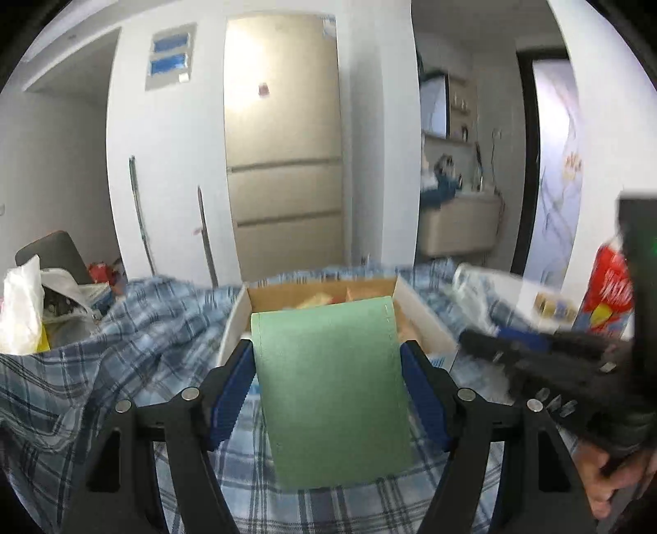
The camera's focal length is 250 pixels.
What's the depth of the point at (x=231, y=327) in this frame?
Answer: 277 millimeters.
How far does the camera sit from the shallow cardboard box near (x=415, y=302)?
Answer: 330 millimeters.
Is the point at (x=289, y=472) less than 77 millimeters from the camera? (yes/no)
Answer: No.
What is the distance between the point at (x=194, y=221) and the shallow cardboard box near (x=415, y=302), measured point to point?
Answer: 1536 millimeters.
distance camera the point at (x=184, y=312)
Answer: 368 millimeters.
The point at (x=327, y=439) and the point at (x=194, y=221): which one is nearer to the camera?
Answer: The point at (x=327, y=439).
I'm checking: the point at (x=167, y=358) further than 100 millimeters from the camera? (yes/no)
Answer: Yes.
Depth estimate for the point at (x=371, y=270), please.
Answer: 463 millimeters.
